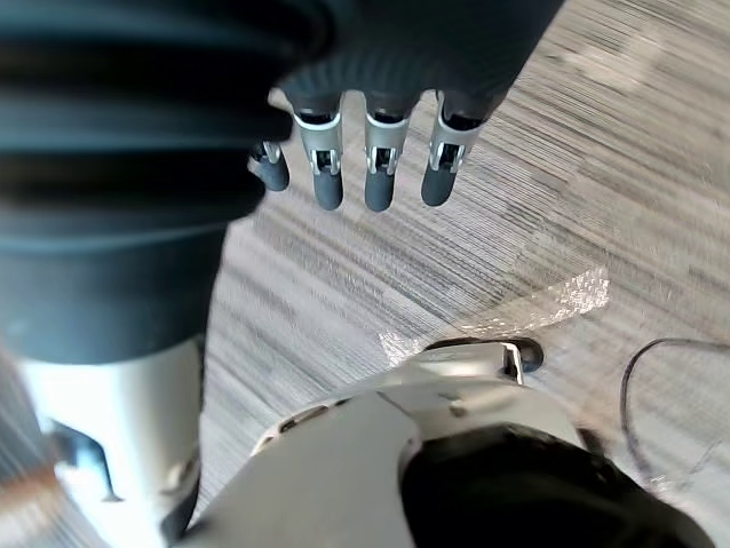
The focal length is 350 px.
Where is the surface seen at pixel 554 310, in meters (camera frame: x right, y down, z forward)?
(0.292, 0.057, 0.540)

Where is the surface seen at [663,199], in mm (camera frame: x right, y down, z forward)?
(439, -109, 522)

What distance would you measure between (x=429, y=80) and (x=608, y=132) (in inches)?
24.72

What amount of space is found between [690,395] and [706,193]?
29.0cm

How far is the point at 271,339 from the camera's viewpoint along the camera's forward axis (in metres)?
0.664

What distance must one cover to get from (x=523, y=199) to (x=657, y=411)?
363 mm

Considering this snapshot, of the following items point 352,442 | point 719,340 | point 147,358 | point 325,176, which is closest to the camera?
point 147,358

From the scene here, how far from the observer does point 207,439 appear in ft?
2.185

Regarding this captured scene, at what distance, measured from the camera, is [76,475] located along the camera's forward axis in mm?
64

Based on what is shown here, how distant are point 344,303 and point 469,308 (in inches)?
8.65

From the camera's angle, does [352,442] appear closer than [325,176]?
Yes

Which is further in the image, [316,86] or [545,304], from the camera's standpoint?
[545,304]

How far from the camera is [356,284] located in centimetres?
63.6

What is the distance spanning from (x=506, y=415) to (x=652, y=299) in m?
0.508

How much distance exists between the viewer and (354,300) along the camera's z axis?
635 millimetres

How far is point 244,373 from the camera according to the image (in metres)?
0.668

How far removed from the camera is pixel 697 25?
0.542m

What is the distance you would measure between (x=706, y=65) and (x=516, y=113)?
0.913ft

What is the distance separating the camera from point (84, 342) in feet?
0.172

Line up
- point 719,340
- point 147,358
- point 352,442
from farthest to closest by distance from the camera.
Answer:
point 719,340, point 352,442, point 147,358

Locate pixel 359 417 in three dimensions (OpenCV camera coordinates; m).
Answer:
(-0.002, 0.048, 0.115)

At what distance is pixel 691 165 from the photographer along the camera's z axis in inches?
20.42

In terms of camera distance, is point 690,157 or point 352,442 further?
point 690,157
